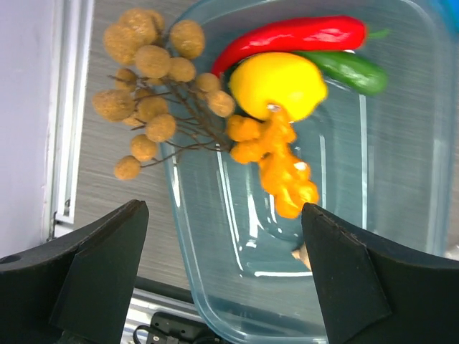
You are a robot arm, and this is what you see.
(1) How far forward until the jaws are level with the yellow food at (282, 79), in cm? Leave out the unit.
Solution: 13.7
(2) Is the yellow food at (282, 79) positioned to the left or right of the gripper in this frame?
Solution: right
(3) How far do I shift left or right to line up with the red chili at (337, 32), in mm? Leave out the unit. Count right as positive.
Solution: 97
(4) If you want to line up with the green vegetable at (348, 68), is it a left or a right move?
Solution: right
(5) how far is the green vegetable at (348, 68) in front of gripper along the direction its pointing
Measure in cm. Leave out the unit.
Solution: 16.5
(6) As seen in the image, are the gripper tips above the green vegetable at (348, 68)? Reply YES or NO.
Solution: NO
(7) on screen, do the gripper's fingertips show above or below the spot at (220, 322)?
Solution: above
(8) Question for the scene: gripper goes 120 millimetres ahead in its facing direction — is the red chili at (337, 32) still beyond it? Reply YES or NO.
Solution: YES
